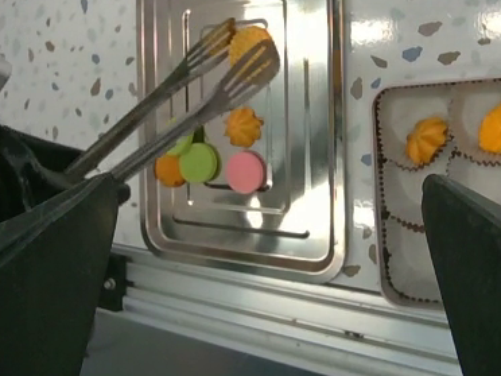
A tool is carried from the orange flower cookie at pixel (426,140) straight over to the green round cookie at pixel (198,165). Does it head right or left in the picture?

left

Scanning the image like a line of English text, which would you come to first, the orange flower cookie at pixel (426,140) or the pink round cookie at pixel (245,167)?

the pink round cookie

